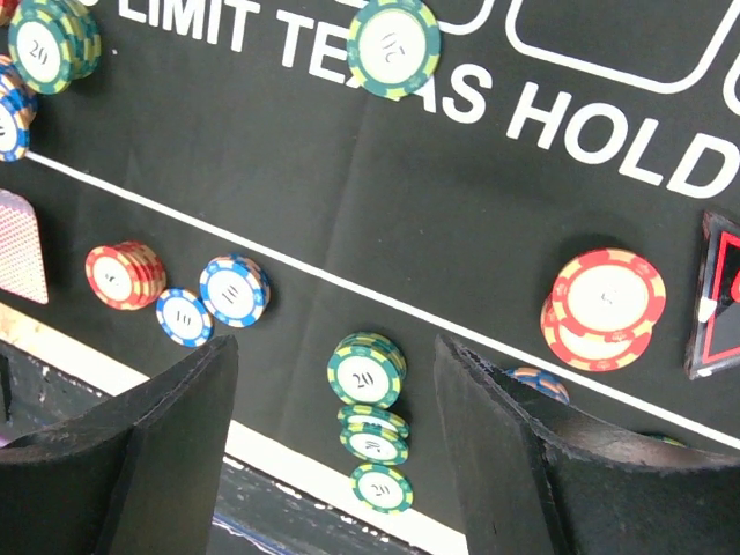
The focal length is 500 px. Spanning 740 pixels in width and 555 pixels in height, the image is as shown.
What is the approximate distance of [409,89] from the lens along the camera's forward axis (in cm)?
21.4

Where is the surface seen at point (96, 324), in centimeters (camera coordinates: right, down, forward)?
(-19.1, 3.3, 33.6)

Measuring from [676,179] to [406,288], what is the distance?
0.121m

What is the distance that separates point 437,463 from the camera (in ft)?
0.950

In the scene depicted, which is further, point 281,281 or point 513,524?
point 281,281

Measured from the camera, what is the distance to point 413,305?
0.255 m

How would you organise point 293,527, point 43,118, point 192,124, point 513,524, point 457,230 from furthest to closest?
1. point 293,527
2. point 43,118
3. point 192,124
4. point 457,230
5. point 513,524

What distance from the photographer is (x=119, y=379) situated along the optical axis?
1.153 feet

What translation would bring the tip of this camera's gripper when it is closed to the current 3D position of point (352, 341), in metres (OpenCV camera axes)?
(0.002, 0.005, 0.115)

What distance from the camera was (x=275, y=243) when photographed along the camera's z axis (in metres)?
0.266

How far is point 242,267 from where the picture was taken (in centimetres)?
26.3

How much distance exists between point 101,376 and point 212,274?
16.0cm

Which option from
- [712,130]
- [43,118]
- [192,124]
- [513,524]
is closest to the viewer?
[513,524]

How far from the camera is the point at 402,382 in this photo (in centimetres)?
27.5

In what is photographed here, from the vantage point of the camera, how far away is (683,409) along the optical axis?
23.4 centimetres

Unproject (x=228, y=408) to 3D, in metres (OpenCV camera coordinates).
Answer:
(-0.039, 0.036, 0.135)

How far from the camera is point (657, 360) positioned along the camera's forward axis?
0.751ft

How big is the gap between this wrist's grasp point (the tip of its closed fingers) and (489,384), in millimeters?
57

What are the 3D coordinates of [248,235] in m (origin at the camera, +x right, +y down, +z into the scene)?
(-0.066, -0.023, 0.269)

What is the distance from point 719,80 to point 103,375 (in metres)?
0.389

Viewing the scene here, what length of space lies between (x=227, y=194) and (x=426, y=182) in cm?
10.7

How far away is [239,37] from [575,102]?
149 millimetres

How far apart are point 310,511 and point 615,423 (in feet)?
0.667

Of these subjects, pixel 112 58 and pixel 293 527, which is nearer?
pixel 112 58

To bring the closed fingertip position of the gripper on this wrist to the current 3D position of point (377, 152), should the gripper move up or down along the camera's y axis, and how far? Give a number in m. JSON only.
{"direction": "up", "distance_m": 0.085}

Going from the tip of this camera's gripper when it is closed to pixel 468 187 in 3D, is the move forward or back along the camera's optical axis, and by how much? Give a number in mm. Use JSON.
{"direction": "forward", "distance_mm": 77}

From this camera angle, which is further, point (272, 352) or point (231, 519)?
point (231, 519)
